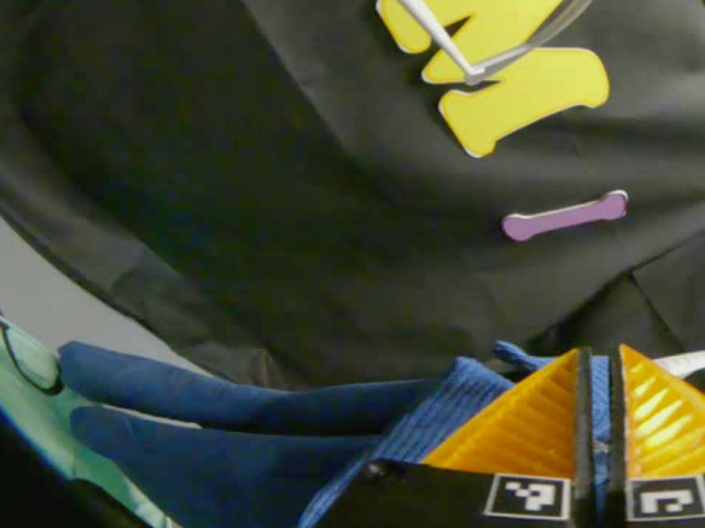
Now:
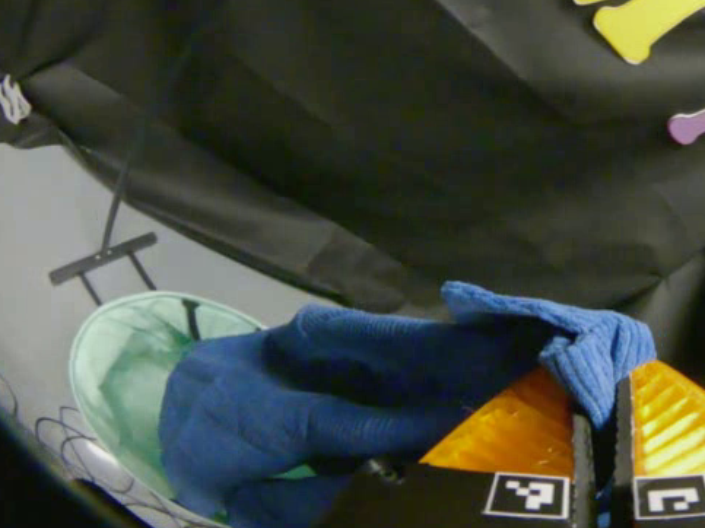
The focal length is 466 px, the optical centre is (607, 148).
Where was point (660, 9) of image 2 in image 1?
[516, 103]
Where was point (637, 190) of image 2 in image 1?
[461, 275]
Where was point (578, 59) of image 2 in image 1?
[414, 141]
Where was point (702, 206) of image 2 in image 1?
[527, 301]
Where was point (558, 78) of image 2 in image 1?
[388, 157]
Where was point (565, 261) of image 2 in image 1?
[374, 335]
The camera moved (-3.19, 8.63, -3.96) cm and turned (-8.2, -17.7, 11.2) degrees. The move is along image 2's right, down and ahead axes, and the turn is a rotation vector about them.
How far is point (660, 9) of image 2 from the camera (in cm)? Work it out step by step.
In image 1: (516, 103)
Lens distortion: too large to triangulate
Depth by eye ~ 72.9 cm
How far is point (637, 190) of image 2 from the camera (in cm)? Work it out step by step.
In image 1: (461, 275)
Lens distortion: too large to triangulate
Depth by eye ~ 96.7 cm
